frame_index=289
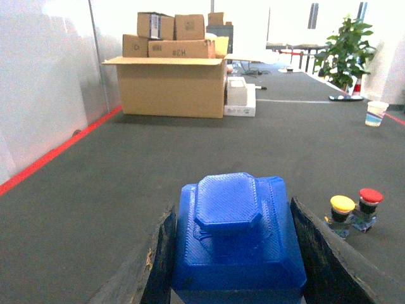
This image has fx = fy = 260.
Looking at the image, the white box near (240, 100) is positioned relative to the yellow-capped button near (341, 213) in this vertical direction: up.
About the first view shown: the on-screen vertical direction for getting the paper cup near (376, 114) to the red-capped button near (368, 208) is down
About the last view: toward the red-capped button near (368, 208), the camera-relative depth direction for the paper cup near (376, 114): closer
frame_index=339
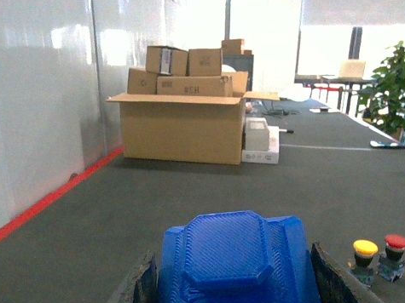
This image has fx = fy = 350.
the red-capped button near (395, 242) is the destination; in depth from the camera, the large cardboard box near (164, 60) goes closer
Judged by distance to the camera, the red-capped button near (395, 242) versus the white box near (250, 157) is closer.
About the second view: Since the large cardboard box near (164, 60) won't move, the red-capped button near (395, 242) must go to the left in the image to meet it.
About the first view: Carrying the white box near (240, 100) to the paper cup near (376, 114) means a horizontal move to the right in the frame.
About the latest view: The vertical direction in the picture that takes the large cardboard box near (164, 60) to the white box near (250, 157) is down.
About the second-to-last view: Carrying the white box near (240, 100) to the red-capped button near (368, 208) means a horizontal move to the right in the frame.
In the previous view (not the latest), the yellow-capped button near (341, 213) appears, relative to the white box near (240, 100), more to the right.
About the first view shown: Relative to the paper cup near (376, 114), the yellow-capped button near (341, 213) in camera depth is closer.
